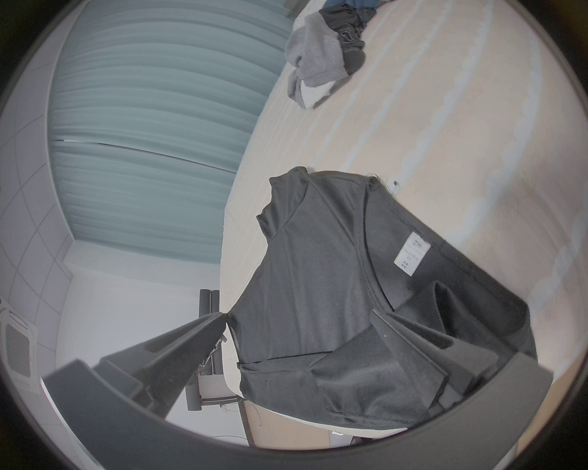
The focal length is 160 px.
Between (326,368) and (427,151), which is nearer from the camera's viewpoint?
(427,151)

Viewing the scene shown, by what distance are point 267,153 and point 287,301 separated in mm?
498

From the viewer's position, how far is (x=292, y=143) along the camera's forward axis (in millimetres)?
352

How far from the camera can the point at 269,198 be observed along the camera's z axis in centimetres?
41.7

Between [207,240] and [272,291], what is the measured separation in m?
2.159

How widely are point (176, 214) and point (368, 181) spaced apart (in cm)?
209.6

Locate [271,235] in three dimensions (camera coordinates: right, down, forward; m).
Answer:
(-0.045, 0.000, 0.329)

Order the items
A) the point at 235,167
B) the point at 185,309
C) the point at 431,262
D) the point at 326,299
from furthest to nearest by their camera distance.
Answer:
1. the point at 185,309
2. the point at 235,167
3. the point at 326,299
4. the point at 431,262

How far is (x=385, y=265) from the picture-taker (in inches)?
5.01

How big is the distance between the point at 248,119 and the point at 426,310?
1.573 m

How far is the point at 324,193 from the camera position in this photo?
0.205m

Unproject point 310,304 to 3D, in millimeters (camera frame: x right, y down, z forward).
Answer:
(23, 94, 204)

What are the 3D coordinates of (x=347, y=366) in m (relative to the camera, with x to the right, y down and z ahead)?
(0.051, 0.125, 0.120)

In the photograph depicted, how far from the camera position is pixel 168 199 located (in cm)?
145.9

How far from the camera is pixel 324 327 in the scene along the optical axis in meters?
0.174

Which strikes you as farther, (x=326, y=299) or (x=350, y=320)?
(x=326, y=299)

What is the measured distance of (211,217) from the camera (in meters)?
1.810

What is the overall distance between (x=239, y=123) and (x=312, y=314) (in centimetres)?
152.5

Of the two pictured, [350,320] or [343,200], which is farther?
[343,200]

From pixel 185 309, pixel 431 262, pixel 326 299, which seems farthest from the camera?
pixel 185 309

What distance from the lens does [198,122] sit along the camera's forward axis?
1.047m

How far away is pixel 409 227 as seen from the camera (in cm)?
11.9

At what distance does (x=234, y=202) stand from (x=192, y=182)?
84.8 cm
